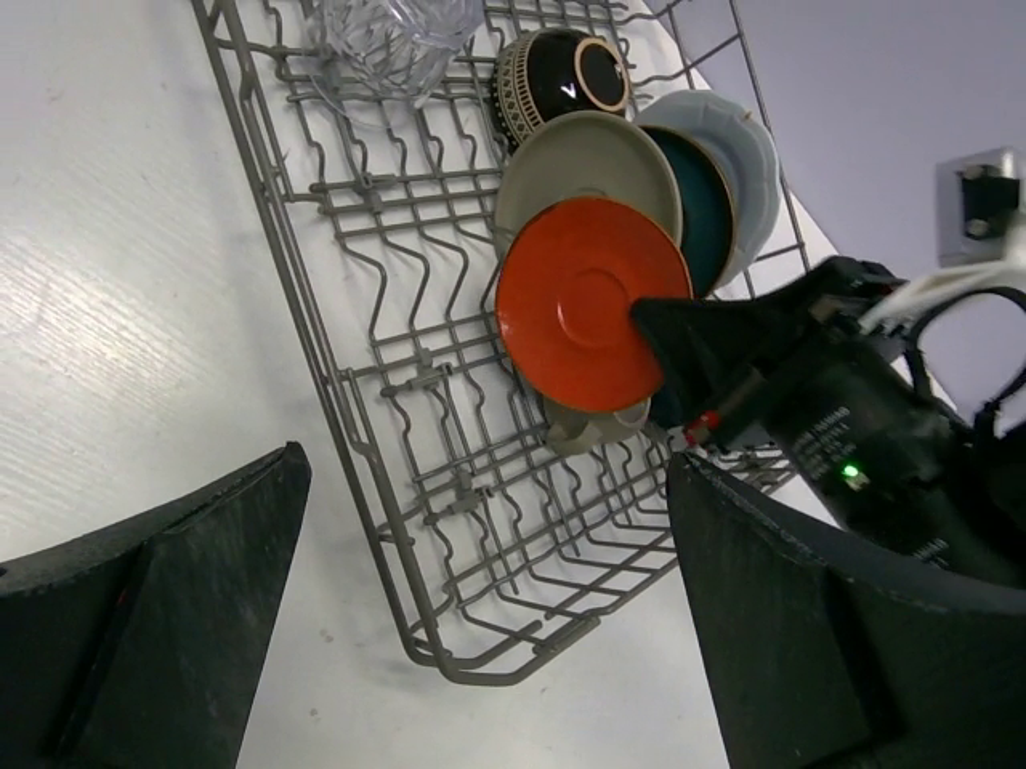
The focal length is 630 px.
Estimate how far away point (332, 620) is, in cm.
36.0
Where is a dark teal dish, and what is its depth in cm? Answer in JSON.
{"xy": [707, 201], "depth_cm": 41.5}
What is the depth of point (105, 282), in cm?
31.6
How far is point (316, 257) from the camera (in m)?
0.381
